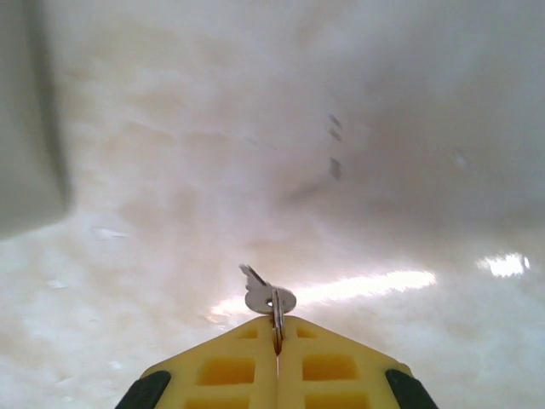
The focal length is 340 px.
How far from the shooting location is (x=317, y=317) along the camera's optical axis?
0.14 meters

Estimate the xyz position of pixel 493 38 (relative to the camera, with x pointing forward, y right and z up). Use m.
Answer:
(0.096, 0.064, 0.049)

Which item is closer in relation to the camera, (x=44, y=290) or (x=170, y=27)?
(x=170, y=27)

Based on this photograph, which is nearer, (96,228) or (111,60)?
(111,60)

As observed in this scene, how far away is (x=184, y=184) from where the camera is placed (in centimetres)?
14.0

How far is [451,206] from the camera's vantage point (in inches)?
4.38

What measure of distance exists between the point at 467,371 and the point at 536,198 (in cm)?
6.8

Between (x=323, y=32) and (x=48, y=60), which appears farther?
(x=48, y=60)

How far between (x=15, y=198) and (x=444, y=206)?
16.9 centimetres

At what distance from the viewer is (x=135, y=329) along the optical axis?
0.563 ft

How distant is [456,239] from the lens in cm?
11.3

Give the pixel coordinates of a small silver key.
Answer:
(268,299)

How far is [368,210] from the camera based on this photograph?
0.12 metres

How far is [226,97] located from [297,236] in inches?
2.33

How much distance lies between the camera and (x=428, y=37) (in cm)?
10.1

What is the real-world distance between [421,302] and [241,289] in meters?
0.07

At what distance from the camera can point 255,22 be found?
0.12 meters

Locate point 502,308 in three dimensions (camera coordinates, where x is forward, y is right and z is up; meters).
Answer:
(0.115, 0.080, -0.035)
